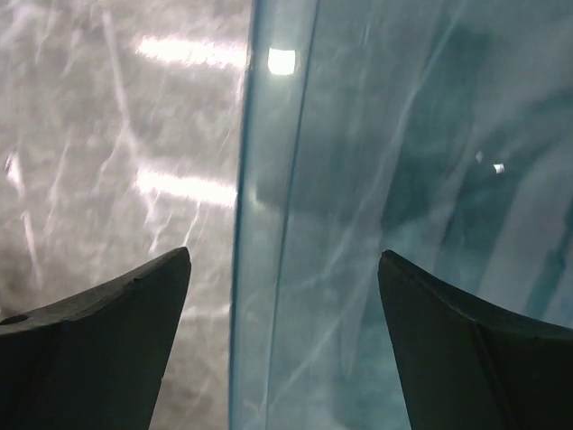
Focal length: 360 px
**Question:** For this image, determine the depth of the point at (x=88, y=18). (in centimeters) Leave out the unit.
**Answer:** 17.2

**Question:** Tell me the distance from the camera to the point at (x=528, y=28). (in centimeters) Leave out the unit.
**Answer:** 13.1

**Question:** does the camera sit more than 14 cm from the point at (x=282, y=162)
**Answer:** yes

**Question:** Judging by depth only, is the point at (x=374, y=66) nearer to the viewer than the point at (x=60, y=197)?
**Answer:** yes

